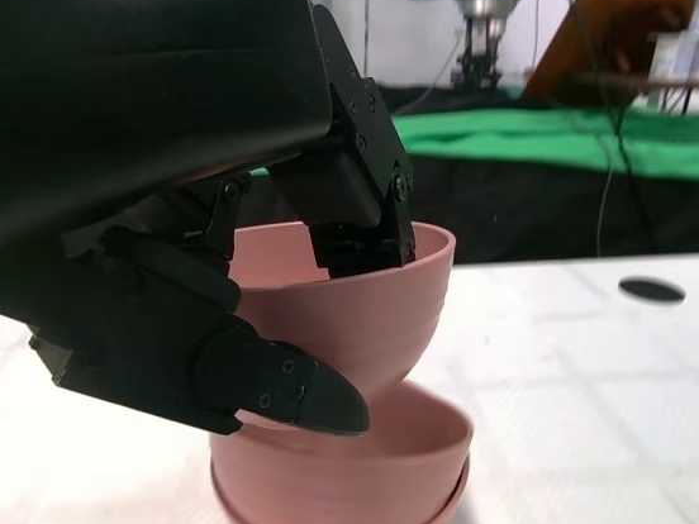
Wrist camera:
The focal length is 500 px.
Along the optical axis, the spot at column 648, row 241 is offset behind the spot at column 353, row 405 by sixty-seven centimetres.
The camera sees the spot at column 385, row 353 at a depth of fourteen centimetres.
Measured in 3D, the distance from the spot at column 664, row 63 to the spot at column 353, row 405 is eighty-eight centimetres.
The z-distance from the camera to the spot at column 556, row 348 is forty-two centimetres.
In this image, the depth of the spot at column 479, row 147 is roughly seventy-five centimetres.
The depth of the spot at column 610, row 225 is seventy-eight centimetres.
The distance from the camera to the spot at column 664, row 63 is seventy-seven centimetres.
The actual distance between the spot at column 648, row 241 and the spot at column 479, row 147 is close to thirty-one centimetres.
